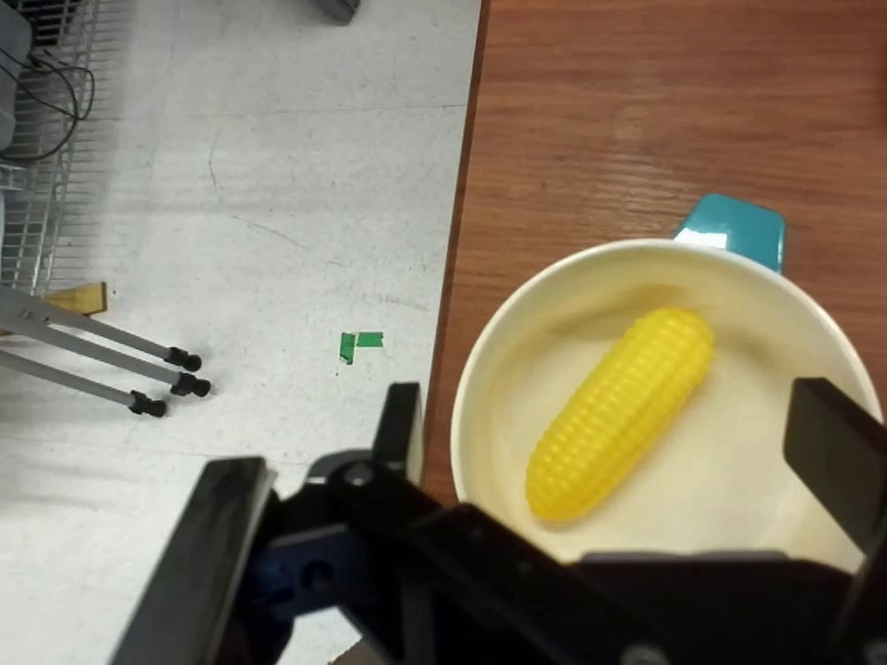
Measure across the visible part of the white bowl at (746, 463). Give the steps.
True span: about 12.1 cm
Edges: (456, 394), (882, 409)
Span in the image = sqrt((882 - 456)^2 + (409 - 394)^2) = 426 px
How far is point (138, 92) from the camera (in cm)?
122.7
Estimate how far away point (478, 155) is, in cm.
29.5
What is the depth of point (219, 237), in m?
1.152
